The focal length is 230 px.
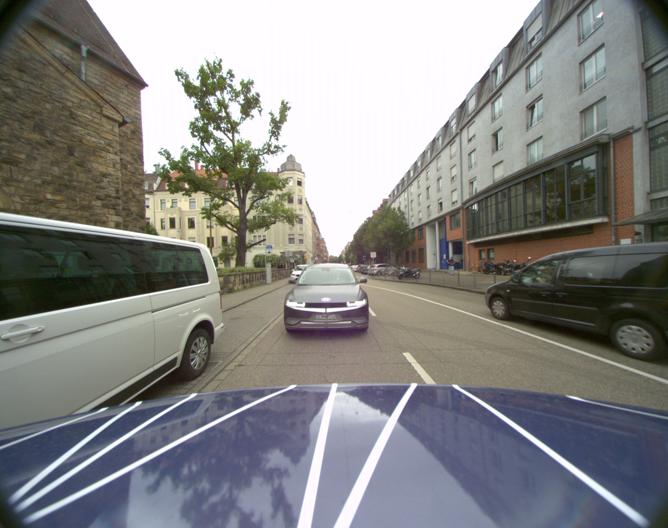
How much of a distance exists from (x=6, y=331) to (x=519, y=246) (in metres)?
23.1

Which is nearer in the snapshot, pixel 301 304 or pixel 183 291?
pixel 183 291

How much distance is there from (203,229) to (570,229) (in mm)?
48116

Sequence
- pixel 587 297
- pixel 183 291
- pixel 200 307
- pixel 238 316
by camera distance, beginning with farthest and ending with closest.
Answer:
1. pixel 238 316
2. pixel 587 297
3. pixel 200 307
4. pixel 183 291

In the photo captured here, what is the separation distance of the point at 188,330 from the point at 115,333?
1.04 m

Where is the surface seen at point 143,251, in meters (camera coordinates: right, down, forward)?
(-2.14, -0.17, 2.62)

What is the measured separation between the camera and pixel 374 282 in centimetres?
2102

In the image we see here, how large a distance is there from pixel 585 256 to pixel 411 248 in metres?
23.9

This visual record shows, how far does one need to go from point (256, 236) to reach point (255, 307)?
3630 centimetres

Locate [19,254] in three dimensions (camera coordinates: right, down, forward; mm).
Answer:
(-2128, -85, 1579)

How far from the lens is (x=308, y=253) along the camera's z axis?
5270 cm

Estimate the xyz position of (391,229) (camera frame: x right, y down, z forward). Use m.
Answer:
(8.71, -5.70, 36.22)

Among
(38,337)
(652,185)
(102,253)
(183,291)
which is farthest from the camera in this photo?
(652,185)

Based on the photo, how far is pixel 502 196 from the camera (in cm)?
1827

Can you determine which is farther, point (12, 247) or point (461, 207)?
point (461, 207)

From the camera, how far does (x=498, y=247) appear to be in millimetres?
20290

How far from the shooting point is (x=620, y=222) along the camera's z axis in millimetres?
11576

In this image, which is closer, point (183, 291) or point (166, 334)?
point (166, 334)

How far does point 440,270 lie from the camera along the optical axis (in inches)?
1174

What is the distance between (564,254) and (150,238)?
2605 centimetres

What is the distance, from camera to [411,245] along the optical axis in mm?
36441

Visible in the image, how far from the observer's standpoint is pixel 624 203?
11376 mm

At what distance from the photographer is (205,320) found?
354 centimetres
